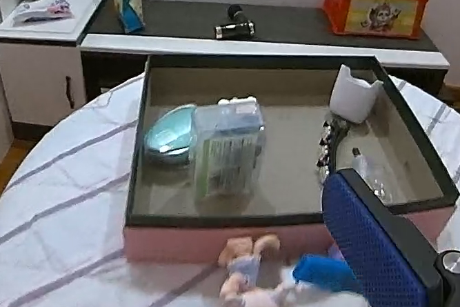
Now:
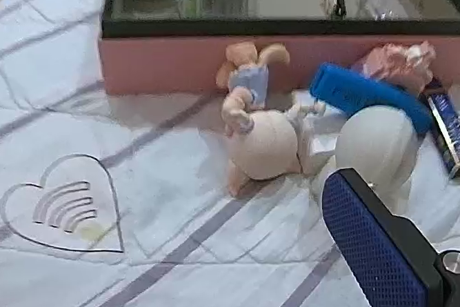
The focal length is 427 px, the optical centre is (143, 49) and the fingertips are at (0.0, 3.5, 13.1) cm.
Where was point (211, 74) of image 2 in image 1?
[214, 254]
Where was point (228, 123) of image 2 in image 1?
[224, 302]
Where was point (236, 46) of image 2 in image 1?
[235, 240]
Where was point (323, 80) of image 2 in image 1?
[304, 267]
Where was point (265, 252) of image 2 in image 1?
out of view
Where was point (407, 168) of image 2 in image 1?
out of view
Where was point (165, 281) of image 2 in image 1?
out of view
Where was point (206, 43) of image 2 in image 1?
[211, 234]
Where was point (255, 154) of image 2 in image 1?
out of view
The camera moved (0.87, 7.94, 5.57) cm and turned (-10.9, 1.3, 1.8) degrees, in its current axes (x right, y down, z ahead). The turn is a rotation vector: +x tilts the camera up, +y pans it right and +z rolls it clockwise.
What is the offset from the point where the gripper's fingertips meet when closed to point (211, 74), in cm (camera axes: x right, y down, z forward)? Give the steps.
In image 1: (214, 254)
Lens distortion: too large to triangulate
Depth by eye ≈ 27.0 cm
Right of the camera = (x - centre x) · depth / focal length = (211 - 143) · 27.0 / 427 = 4.3 cm
Down from the camera = (y - centre y) · depth / focal length = (74 - 49) · 27.0 / 427 = 1.6 cm
Offset = (right, down, depth) - fingertips = (4.3, 1.6, 27.0) - (0.0, 3.5, 13.1) = (4.3, -1.9, 13.9) cm
Between the fingers? no
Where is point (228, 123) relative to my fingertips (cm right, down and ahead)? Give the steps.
In image 1: (224, 302)
Lens distortion: too large to triangulate
Depth by eye ≈ 21.9 cm
Right of the camera = (x - centre x) · depth / focal length = (228 - 143) · 21.9 / 427 = 4.4 cm
Down from the camera = (y - centre y) · depth / focal length = (123 - 49) · 21.9 / 427 = 3.8 cm
Offset = (right, down, depth) - fingertips = (4.4, 3.8, 21.9) - (0.0, 3.5, 13.1) = (4.4, 0.3, 8.8) cm
Between the fingers? no
